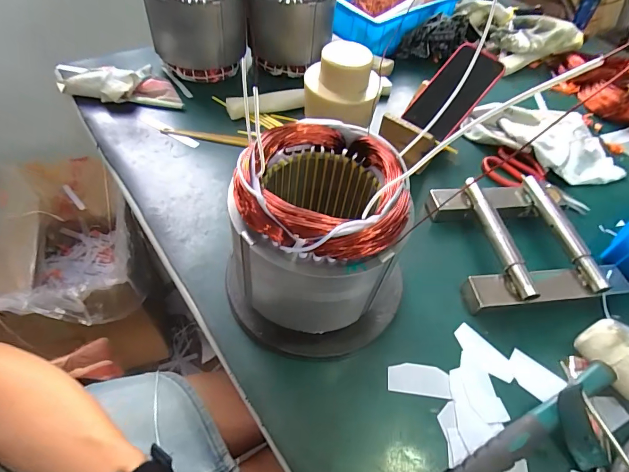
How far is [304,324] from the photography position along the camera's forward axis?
1.111 feet

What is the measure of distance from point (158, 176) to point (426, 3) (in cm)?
63.0

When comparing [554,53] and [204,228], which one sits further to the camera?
[554,53]

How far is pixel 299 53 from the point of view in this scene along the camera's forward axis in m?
0.74

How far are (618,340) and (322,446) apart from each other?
30.9 centimetres

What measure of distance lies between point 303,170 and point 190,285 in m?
0.19

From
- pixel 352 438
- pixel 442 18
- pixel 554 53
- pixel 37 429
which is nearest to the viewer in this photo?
pixel 37 429

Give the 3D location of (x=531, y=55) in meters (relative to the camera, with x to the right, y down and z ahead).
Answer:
(0.459, -0.381, 0.787)

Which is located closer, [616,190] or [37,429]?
[37,429]

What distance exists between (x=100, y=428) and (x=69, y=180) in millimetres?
881

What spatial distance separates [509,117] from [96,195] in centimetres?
96.6

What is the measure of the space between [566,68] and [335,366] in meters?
0.86

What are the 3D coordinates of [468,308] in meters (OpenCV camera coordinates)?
(0.177, 0.083, 0.427)

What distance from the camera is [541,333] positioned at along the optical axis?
41.1 centimetres

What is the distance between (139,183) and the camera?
0.49 meters

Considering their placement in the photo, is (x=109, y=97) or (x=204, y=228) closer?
(x=204, y=228)

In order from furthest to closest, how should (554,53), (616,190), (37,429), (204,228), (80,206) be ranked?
(80,206) → (554,53) → (616,190) → (204,228) → (37,429)

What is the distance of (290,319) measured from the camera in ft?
1.11

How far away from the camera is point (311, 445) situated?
336mm

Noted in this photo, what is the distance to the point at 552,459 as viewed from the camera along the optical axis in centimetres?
33.8

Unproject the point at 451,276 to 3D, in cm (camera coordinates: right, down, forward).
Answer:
(16.7, 5.0, 45.6)

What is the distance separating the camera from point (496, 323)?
41.9 centimetres

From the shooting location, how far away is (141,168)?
1.650 feet
